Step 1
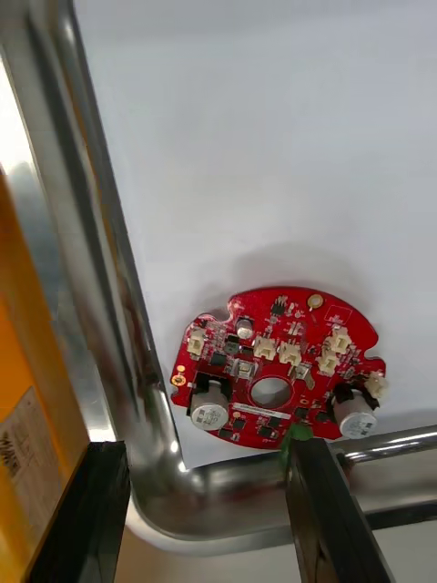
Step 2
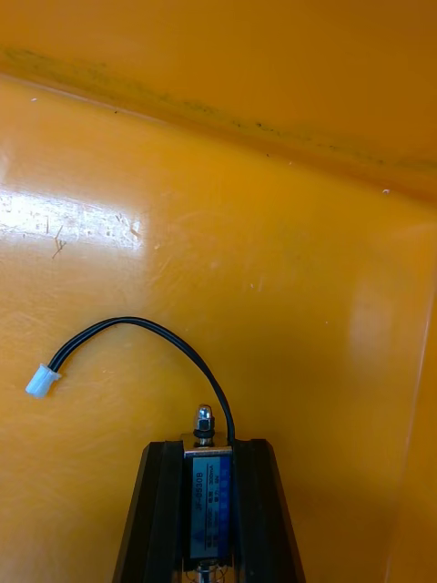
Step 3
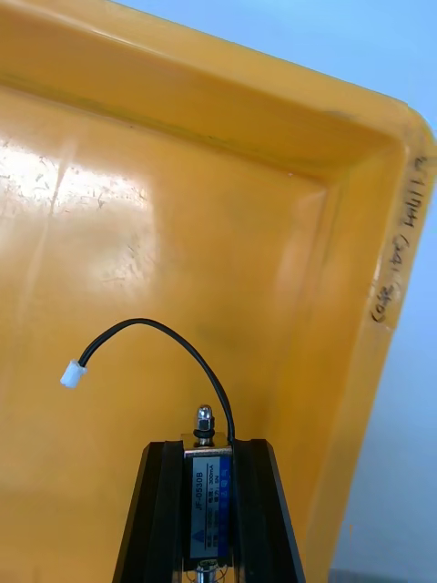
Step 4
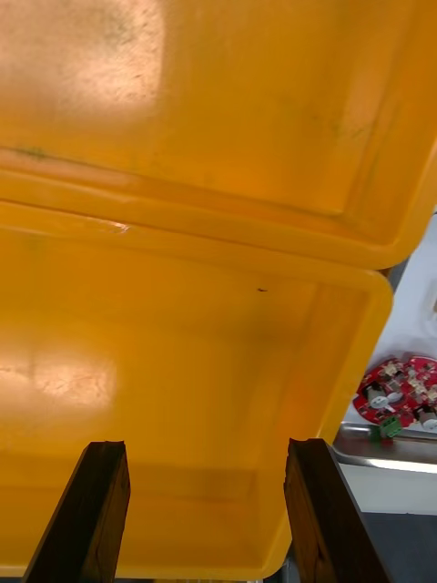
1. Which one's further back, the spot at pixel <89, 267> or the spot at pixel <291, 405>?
spot at pixel <291, 405>
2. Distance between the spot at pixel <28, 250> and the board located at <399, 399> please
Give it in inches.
13.8
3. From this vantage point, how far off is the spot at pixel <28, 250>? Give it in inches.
10.1
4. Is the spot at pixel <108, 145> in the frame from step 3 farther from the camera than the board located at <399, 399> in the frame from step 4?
no
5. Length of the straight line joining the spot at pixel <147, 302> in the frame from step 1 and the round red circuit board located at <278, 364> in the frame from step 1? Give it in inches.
2.5
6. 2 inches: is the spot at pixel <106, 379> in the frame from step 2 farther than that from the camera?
yes
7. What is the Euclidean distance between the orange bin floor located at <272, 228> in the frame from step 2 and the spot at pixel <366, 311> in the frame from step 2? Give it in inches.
1.7
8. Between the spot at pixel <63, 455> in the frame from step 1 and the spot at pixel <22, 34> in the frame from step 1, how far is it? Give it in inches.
6.9
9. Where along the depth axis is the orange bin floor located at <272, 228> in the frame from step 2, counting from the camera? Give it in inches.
4.7
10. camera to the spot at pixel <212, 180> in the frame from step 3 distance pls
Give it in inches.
8.2
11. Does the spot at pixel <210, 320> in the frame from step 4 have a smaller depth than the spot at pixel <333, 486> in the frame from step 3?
no
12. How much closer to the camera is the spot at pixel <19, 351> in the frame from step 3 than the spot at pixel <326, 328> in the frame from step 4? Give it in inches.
3.1
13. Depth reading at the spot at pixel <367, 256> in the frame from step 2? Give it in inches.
4.8
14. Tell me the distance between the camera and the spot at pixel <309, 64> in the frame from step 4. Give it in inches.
9.2
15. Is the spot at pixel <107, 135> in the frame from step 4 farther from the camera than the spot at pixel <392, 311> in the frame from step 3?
yes
